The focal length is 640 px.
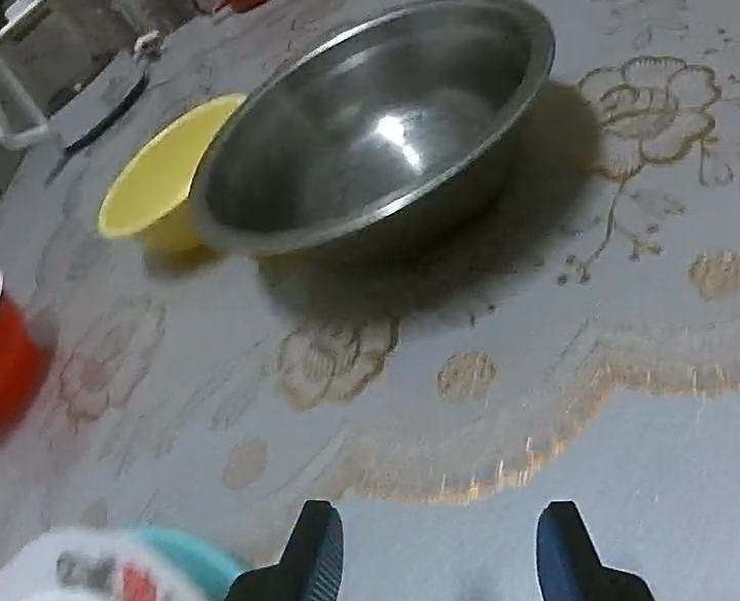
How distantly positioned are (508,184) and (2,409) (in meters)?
0.340

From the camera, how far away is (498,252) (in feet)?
0.788

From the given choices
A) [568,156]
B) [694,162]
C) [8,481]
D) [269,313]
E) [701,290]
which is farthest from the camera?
[8,481]

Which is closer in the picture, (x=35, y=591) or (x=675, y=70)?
(x=35, y=591)

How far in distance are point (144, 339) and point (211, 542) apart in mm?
141

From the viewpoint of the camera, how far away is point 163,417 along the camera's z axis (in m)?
0.280

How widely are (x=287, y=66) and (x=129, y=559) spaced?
9.81 inches

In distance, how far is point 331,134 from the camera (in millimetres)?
317

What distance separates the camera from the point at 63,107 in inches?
23.86

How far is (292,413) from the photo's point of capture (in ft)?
0.793

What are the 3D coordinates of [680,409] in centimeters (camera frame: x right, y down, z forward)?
(9.0, 3.1, 16.7)

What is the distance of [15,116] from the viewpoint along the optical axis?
584 mm

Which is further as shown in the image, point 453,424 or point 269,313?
point 269,313

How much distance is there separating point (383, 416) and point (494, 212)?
3.78 inches

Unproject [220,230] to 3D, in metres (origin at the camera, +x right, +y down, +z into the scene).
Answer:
(-0.060, -0.029, 0.250)

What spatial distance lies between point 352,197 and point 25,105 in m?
0.492

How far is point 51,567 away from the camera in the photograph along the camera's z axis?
0.203 m

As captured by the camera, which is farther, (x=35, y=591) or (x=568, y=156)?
(x=568, y=156)

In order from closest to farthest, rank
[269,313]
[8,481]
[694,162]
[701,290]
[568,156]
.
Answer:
[701,290] < [694,162] < [568,156] < [269,313] < [8,481]

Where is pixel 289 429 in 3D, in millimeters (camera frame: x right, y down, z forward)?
(-31, 49, 237)

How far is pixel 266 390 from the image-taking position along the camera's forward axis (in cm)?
25.7

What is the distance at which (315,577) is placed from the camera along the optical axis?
0.325ft

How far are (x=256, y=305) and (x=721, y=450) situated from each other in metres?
0.211
